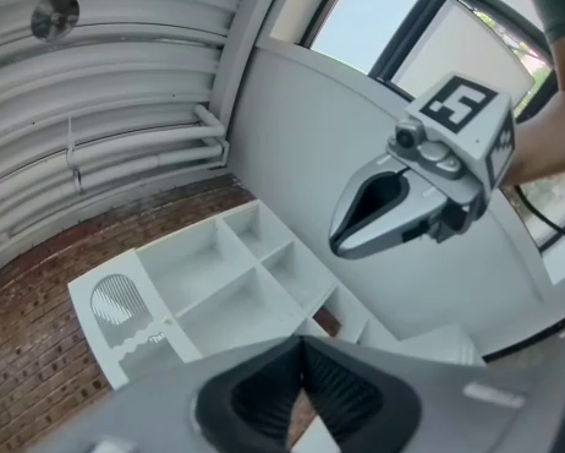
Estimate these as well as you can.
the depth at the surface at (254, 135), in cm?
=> 135.3 centimeters or so.
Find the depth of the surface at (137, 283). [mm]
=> About 562 millimeters.
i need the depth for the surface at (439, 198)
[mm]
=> It's 119 millimeters away.
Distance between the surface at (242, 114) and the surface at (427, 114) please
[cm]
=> I get 154.1 centimeters.
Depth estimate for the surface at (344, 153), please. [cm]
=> That's 96.4 centimeters.
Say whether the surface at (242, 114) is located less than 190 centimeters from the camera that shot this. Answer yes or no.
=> yes
